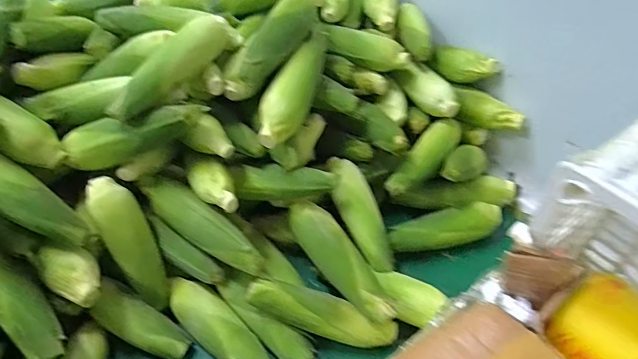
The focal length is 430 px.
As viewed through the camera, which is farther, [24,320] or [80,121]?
[80,121]

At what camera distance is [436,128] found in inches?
31.95

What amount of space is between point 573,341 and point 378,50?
0.554m

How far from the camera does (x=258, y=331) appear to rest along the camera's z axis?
0.639 meters

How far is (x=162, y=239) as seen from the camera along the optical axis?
0.665m

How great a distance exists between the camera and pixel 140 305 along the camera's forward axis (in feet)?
2.070

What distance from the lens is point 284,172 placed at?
27.12 inches

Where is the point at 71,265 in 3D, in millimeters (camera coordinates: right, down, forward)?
(-340, 118, 587)

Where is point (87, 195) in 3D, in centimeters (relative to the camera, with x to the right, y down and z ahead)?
(-33.3, 2.4, 61.6)

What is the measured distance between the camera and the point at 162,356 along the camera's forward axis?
0.651 meters

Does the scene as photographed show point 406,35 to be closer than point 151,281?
No

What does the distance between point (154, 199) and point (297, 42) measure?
33.9 centimetres

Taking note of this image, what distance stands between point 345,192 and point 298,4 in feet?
1.004

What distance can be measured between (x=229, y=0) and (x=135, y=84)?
0.271m

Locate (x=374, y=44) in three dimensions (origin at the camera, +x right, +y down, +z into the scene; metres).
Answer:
(0.099, -0.241, 0.770)

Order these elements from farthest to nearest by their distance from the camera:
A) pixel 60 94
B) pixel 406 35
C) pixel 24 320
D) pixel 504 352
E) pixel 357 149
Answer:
1. pixel 406 35
2. pixel 357 149
3. pixel 60 94
4. pixel 24 320
5. pixel 504 352

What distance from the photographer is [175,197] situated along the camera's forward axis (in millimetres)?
642

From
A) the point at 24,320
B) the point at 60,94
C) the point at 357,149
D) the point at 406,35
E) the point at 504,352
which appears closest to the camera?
the point at 504,352

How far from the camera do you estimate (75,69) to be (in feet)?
2.185

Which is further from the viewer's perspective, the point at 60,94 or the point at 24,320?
the point at 60,94

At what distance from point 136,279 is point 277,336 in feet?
0.742

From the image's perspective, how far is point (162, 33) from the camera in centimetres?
68.5

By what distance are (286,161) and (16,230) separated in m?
0.380
